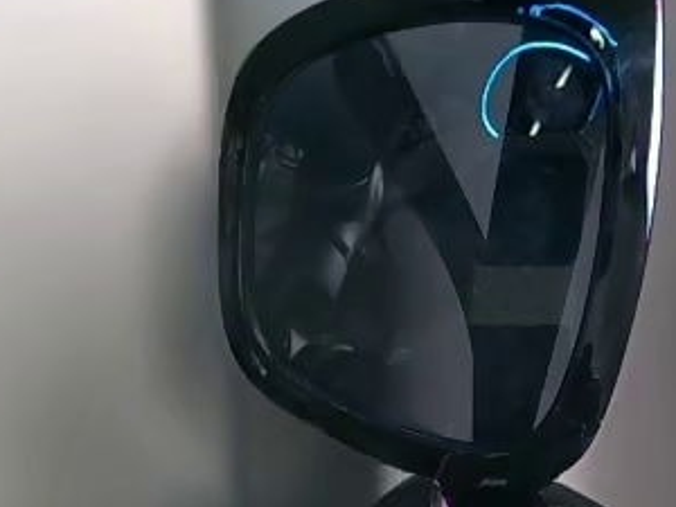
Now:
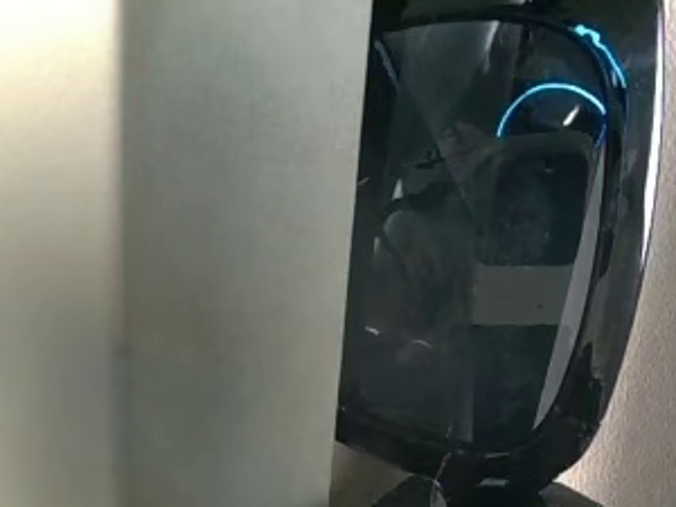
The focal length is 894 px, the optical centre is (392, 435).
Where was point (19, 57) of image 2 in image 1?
[138, 12]
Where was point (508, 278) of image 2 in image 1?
moved
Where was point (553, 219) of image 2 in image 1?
moved
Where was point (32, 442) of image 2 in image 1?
[157, 308]
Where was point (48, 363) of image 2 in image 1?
[166, 245]
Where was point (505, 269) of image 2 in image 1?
moved
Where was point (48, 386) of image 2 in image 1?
[166, 263]
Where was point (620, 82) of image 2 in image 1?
moved
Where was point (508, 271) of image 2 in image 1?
moved
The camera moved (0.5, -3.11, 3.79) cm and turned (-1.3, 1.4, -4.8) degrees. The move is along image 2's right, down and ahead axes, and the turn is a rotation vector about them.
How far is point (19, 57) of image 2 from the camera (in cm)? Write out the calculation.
In image 1: (138, 12)
Lens distortion: small
Corrected for the turn = (138, 12) rotated by (1.3, -1.4, 4.8) degrees = (149, -37)
Parallax in x = 149 - 19 = 130 px
Pixels from centre = 149 - 392 = -243 px
Depth = (focal length * move right - pixels from centre * move ahead) / parallax = (894 * 0.5 - (-243) * 3.79) / 130 = (447 - (-920.97)) / 130 = 1367.97 / 130 = 10.5 cm
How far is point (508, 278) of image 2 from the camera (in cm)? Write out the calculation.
In image 1: it moved, so can't triangulate
Estimated depth ~ 11.3 cm
